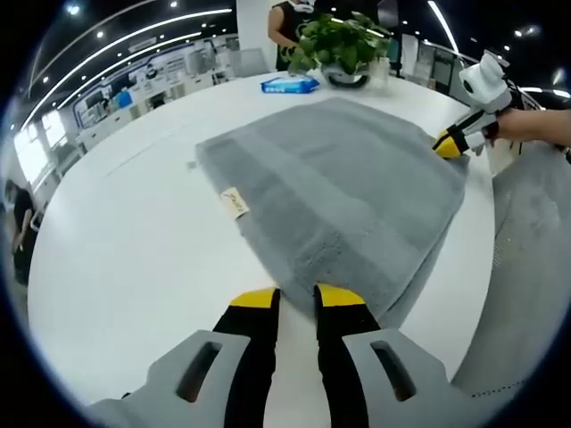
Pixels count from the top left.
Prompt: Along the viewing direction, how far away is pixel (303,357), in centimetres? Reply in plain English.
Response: Looks like 9.1 cm.

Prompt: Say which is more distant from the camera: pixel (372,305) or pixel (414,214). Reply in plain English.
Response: Pixel (414,214) is further.

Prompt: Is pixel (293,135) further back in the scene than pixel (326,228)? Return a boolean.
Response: True

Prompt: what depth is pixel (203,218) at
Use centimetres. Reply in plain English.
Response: 17.3 cm.

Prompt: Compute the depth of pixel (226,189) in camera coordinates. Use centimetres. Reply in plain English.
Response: Estimated at 19.6 cm.

